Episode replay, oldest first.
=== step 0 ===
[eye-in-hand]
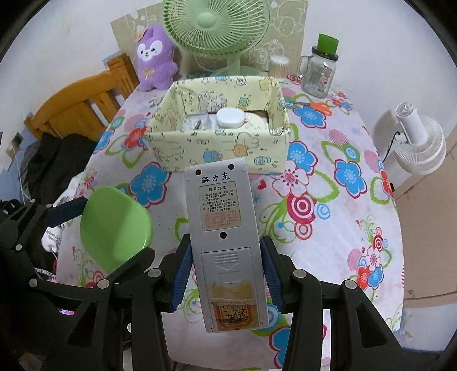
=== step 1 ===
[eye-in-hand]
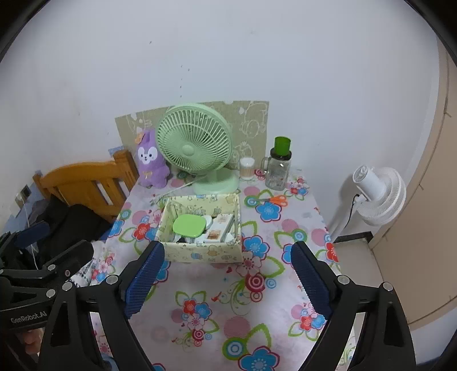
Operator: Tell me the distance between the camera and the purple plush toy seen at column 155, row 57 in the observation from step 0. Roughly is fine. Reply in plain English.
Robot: 0.35 m or so.
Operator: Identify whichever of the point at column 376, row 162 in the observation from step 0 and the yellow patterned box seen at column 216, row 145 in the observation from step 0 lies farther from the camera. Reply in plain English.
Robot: The point at column 376, row 162 in the observation from step 0 is further.
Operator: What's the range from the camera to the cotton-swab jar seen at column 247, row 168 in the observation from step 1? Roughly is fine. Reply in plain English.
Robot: Roughly 0.64 m.
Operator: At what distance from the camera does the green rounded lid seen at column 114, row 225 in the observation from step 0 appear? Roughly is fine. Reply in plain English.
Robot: I'd estimate 0.13 m.
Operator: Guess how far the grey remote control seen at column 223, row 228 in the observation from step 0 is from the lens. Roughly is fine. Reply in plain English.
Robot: I'd estimate 0.11 m.
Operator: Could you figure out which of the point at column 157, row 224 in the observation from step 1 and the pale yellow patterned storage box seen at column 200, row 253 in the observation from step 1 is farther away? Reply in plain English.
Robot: It's the point at column 157, row 224 in the observation from step 1.
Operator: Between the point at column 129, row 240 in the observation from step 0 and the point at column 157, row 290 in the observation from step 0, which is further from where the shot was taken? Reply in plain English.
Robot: The point at column 129, row 240 in the observation from step 0 is the more distant one.
